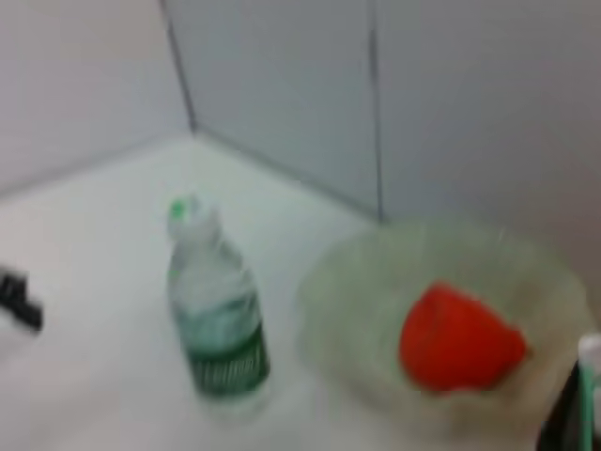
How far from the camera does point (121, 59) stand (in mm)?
797

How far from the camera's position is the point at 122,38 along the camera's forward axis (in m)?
0.787

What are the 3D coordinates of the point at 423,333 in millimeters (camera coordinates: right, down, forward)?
(86, 78, 421)

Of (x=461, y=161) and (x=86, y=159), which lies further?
(x=86, y=159)

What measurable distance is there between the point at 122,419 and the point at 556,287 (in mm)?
353

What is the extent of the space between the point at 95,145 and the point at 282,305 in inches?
17.19

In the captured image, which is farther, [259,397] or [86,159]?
[86,159]

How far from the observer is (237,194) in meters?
0.761

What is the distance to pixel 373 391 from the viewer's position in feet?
1.452

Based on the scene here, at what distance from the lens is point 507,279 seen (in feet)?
1.559

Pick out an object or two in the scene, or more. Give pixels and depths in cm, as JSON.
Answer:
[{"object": "bottle", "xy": [218, 320], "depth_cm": 38.6}, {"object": "orange", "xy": [457, 339], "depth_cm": 40.0}]

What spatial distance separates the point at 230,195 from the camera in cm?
76.0

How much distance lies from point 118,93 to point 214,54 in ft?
0.554

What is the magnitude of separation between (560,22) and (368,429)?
30.8 cm

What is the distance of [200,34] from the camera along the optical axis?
0.743 metres

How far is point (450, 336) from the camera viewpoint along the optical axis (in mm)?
401

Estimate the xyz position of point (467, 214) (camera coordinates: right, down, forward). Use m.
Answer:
(0.142, -0.011, 0.507)

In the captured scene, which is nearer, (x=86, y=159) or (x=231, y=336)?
(x=231, y=336)
